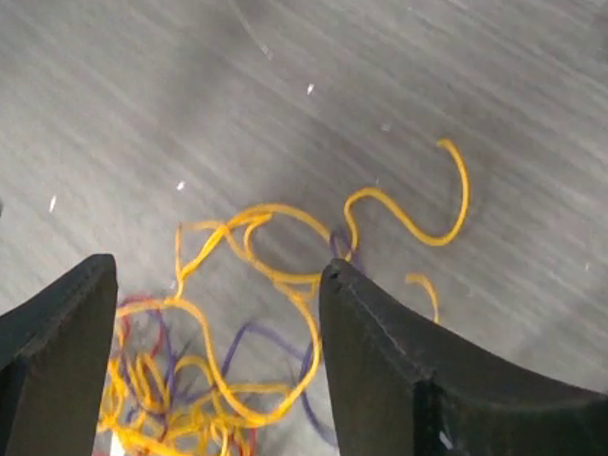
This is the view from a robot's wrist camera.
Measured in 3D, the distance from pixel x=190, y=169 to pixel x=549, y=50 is 15.6 cm.
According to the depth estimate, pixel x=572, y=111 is 25.2 cm from the camera.
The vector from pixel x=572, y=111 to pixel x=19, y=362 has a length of 23.0 cm.
